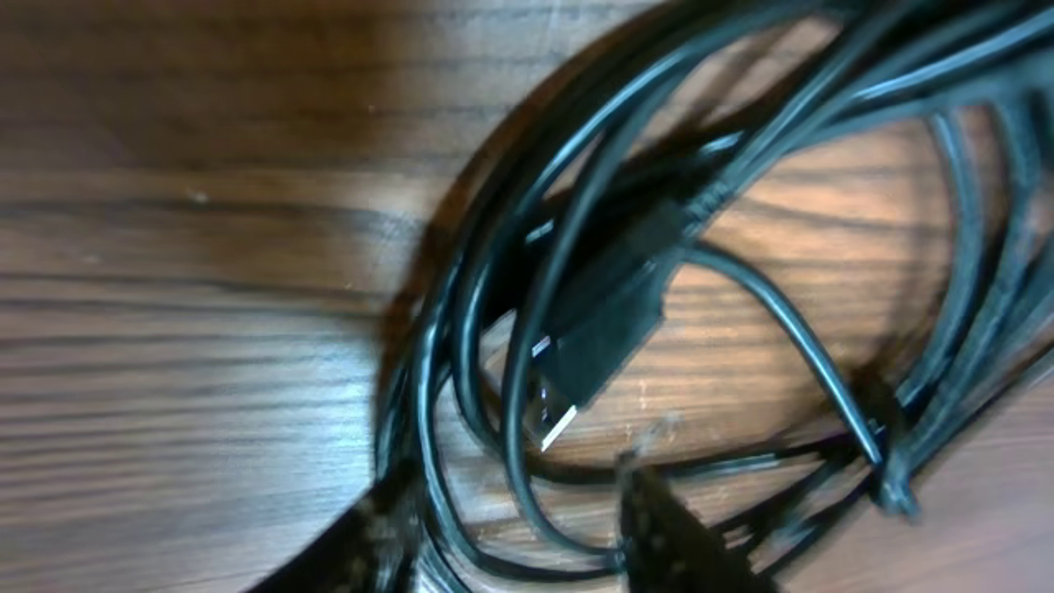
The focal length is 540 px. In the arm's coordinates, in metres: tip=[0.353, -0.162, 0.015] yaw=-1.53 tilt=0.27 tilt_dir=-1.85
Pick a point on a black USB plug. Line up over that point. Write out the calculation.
Black USB plug: pixel (601, 331)
Where the gripper would land: (506, 431)
Gap right in the image ~ 0.019 m
Gap up in the image ~ 0.020 m
Image right, in the arm's axes = (cos(yaw), sin(yaw)) = (cos(-1.53), sin(-1.53)) = (0.041, -0.999)
Image up, in the arm's axes = (-sin(yaw), cos(yaw)) = (0.999, 0.041)
Move = gap right * image right + gap up * image up = 0.019 * (0.041, -0.999) + 0.020 * (0.999, 0.041) = (0.021, -0.018) m
New position = tip + move = (0.353, -0.162) + (0.021, -0.018) = (0.374, -0.180) m
Distance to move = sqrt(0.021**2 + (-0.018)**2) = 0.028 m
Lined up before the move (within 0.02 m)? 0.028 >= 0.02, so no
